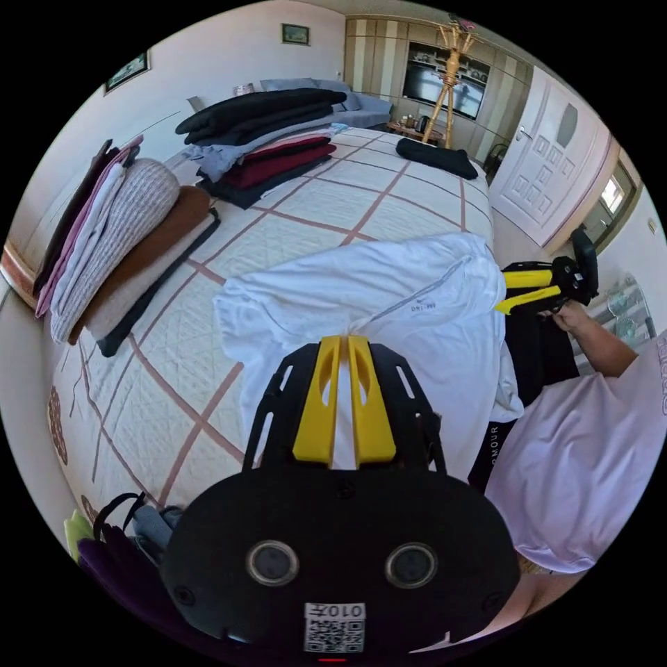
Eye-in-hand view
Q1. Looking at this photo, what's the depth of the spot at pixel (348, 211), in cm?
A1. 34.2

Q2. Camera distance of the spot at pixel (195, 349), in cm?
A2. 24.3

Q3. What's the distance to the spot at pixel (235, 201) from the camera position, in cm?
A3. 35.6

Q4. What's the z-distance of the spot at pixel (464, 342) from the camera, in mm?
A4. 252

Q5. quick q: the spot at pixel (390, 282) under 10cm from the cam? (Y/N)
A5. N

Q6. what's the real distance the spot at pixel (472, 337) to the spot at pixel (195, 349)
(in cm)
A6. 41.7

